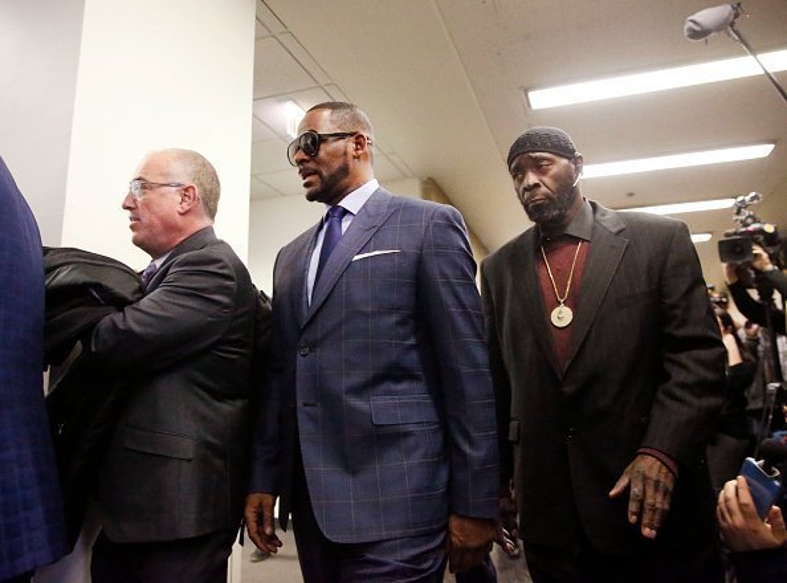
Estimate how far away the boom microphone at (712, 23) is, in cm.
238.1
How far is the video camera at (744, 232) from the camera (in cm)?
240.2
